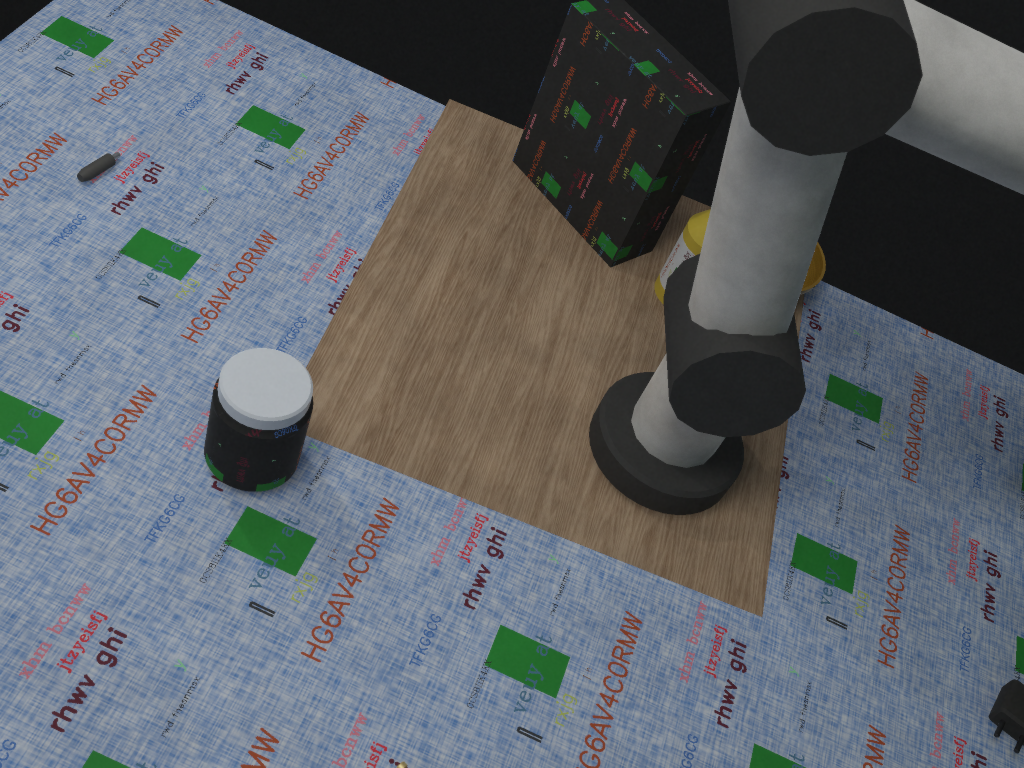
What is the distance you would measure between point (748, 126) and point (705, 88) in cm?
34.5

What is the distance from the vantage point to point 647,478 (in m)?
1.007

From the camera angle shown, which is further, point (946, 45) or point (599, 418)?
point (599, 418)

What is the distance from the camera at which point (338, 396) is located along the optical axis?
1.011 meters

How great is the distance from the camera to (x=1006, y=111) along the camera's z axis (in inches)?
29.16

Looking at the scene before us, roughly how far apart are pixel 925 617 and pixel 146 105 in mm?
874

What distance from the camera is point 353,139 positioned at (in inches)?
48.19

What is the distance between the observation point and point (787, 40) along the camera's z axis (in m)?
0.684

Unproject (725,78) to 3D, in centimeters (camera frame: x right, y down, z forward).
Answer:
(47.6, -68.1, 265.4)

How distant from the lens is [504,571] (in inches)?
37.39

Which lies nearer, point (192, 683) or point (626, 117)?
point (192, 683)

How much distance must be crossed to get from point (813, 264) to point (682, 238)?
0.634 ft

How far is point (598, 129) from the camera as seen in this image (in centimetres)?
115.8

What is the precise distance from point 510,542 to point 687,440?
6.75 inches

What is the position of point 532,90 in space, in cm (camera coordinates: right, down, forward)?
(4.2, -59.6, 241.7)

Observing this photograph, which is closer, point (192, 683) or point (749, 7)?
point (749, 7)

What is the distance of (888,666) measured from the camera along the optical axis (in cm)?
100.0
